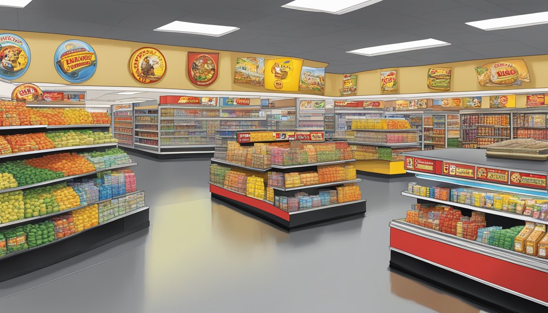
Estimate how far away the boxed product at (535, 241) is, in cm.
309.4
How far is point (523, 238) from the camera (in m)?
3.176
